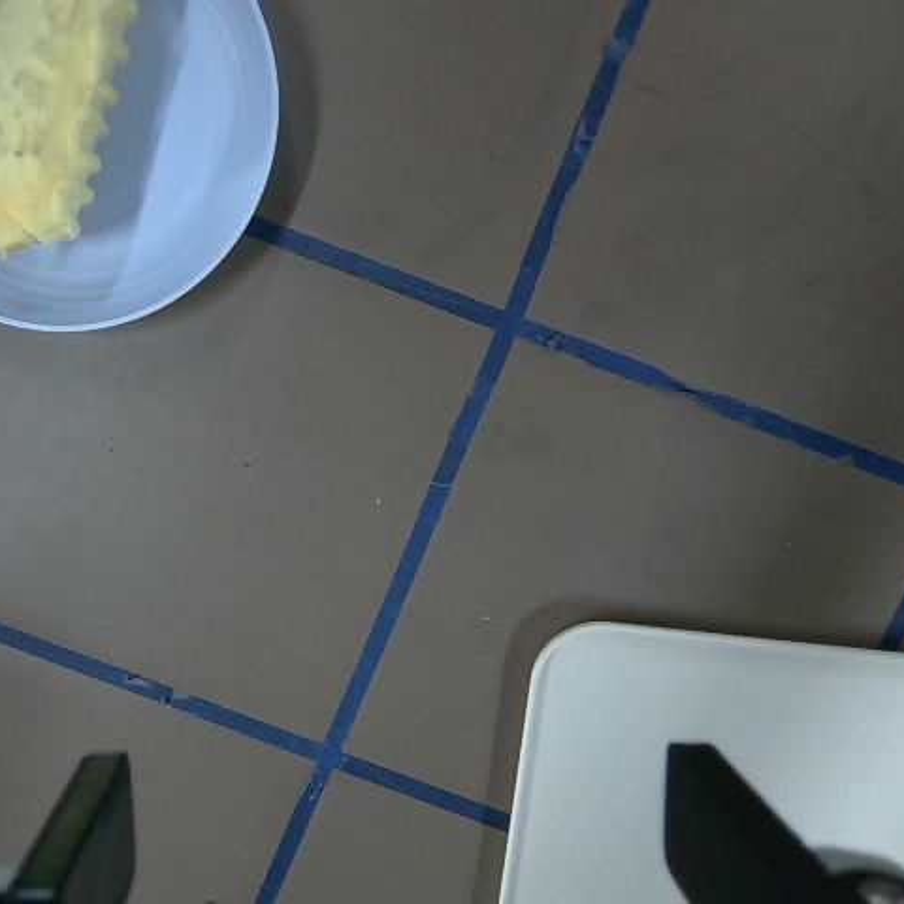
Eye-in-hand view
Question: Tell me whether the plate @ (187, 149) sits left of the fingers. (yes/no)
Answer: yes

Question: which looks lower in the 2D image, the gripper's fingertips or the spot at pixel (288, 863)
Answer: the spot at pixel (288, 863)

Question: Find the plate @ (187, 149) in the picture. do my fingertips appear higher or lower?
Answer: lower

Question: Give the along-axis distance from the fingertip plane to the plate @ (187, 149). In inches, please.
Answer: around 10.5 inches

